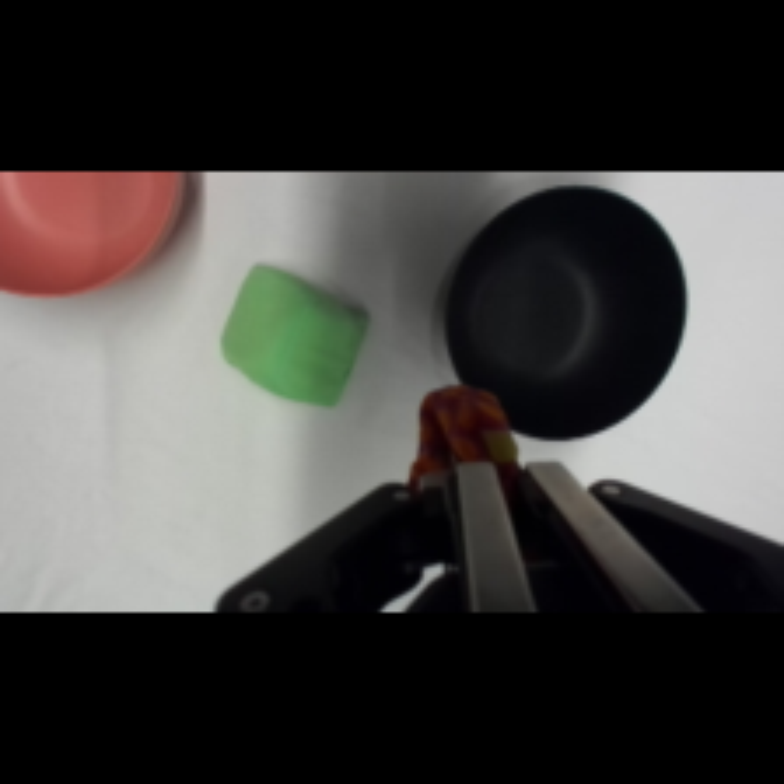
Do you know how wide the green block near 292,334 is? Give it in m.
Close to 0.100 metres.

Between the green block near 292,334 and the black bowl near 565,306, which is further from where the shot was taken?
I'd go with the black bowl.

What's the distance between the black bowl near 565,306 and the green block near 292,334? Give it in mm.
It comes to 224 millimetres.

